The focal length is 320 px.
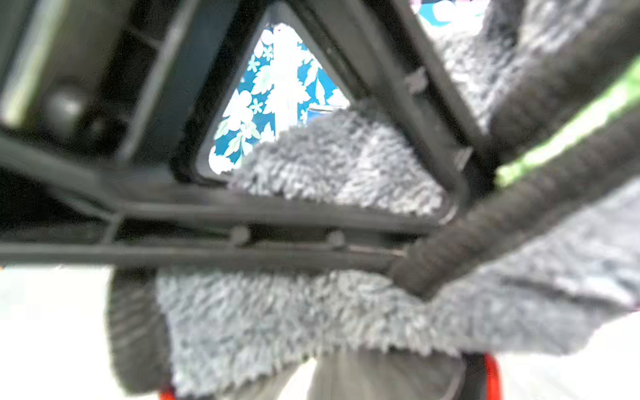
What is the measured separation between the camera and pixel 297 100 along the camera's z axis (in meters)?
0.78

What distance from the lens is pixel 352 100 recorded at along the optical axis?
7.3 centimetres

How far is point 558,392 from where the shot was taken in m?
0.31

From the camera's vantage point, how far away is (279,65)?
75.4 centimetres

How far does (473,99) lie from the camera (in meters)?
0.07

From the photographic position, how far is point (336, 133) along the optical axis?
68 millimetres

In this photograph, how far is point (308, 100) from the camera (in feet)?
2.48

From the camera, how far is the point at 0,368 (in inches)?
12.18

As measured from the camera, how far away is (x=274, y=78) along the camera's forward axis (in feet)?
2.50
